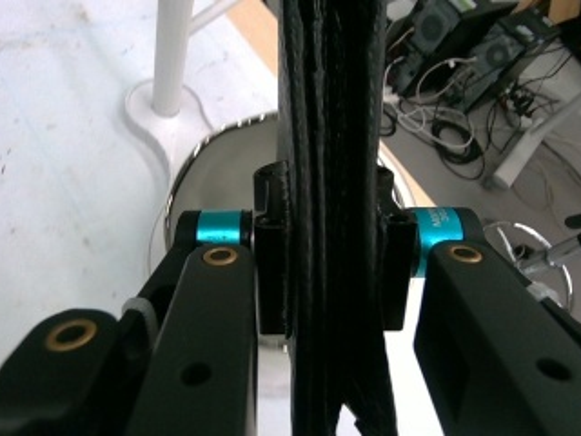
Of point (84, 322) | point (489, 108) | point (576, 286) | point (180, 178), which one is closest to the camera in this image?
point (84, 322)

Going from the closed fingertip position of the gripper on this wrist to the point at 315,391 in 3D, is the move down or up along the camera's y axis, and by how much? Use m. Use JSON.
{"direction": "down", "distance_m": 0.030}

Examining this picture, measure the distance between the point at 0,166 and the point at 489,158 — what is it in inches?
61.05

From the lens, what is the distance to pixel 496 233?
4.023 ft

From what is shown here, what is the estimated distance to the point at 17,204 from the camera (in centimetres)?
24.4

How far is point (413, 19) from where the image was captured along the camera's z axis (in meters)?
1.359

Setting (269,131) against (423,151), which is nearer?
(269,131)

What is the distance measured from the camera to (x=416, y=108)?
1.485 metres

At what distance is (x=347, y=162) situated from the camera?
7.7 cm

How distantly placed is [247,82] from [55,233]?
207mm

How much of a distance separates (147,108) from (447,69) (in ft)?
4.679

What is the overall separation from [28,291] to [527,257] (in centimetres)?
132.1

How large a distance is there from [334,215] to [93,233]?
219 millimetres

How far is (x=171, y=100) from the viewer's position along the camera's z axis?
11.23 inches

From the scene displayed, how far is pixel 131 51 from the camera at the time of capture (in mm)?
334

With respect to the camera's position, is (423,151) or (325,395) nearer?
(325,395)

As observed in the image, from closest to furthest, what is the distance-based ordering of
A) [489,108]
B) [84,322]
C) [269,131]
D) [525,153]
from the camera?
[84,322], [269,131], [525,153], [489,108]

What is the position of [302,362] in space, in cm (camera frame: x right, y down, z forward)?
(0.2, 3.0, 8.2)

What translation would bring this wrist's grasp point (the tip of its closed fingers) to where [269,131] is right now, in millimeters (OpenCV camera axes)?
(-20, -56, 113)

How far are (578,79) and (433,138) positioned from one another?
1.250 meters

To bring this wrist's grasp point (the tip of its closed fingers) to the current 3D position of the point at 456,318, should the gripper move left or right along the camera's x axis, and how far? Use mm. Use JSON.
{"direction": "right", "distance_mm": 20}

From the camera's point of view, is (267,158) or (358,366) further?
(267,158)

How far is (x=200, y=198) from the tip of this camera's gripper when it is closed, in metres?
0.118

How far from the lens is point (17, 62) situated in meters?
0.293

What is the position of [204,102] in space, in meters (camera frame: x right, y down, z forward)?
(-0.073, -0.097, 0.332)

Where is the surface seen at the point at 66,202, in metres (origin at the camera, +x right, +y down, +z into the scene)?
(-0.145, -0.010, 0.254)

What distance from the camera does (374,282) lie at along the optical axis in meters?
0.080
